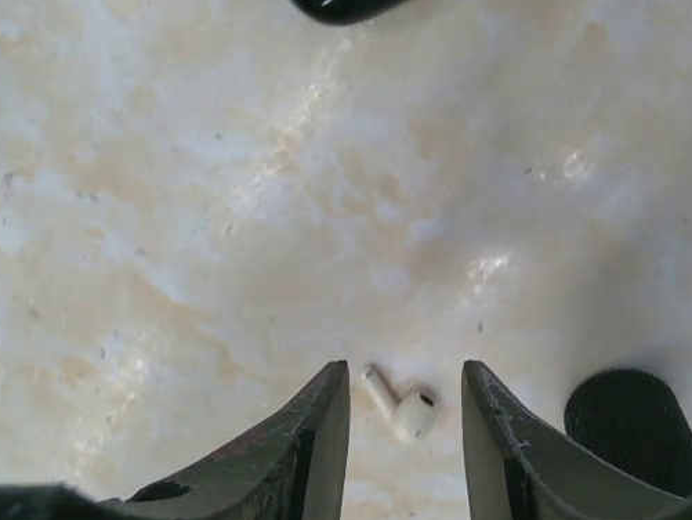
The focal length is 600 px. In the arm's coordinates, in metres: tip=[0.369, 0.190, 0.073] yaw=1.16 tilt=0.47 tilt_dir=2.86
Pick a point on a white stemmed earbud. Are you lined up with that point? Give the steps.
White stemmed earbud: pixel (410, 415)
Where the gripper would land: (418, 289)
Offset right in the image ≈ -0.002 m
Offset up in the image ≈ -0.048 m
Image right, in the arm's axes = (cos(yaw), sin(yaw)) = (cos(1.16), sin(1.16)) = (0.399, 0.917)
Image up, in the arm's axes = (-sin(yaw), cos(yaw)) = (-0.917, 0.399)
Move = offset right · image right + offset up · image up = -0.002 · (0.399, 0.917) + (-0.048) · (-0.917, 0.399) = (0.043, -0.021) m
Target = tip + move = (0.369, 0.190) + (0.043, -0.021) = (0.412, 0.169) m
Length of the move = √(0.043² + (-0.021)²) = 0.048 m
Lined up (within 0.02 m)? 0.048 ≥ 0.02, so no
